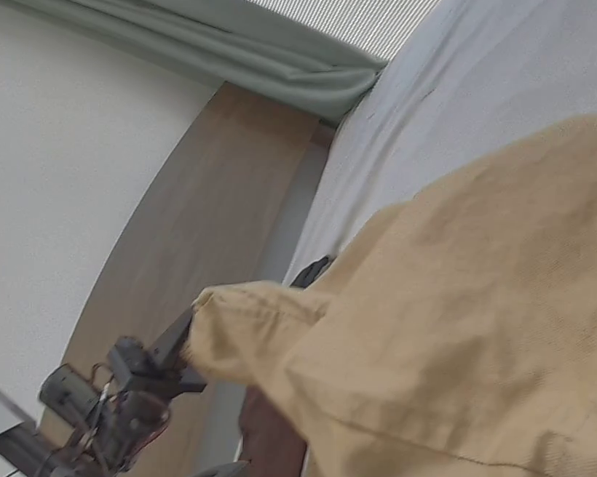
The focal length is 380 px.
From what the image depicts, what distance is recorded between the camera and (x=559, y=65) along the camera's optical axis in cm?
24.8

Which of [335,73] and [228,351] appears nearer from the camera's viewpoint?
[228,351]

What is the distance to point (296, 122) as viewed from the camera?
1.435 metres

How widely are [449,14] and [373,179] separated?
44.0cm

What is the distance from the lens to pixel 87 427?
0.367 metres

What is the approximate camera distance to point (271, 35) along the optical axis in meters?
1.214

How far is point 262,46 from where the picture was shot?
124.3 cm

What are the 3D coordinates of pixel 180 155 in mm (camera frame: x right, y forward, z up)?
(-388, 1254, 267)

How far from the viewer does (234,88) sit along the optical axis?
143.8 centimetres

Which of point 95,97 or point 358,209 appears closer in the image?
point 358,209

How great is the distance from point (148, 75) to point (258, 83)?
45.0 centimetres

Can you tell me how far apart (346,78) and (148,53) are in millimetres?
769

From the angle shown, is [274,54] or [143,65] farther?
[143,65]

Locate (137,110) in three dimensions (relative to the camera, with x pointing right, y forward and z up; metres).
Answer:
(-0.578, 1.326, 0.443)

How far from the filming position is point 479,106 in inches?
14.30

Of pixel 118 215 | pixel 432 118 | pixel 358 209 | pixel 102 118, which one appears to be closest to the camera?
pixel 432 118

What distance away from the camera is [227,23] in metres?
1.211

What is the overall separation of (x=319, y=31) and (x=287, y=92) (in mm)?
228

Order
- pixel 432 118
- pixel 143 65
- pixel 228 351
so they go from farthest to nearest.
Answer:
1. pixel 143 65
2. pixel 432 118
3. pixel 228 351

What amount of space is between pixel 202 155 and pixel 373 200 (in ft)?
2.742

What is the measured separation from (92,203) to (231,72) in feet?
2.014

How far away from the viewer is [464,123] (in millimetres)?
382

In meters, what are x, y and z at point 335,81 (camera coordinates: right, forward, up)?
(0.105, 1.241, 0.528)
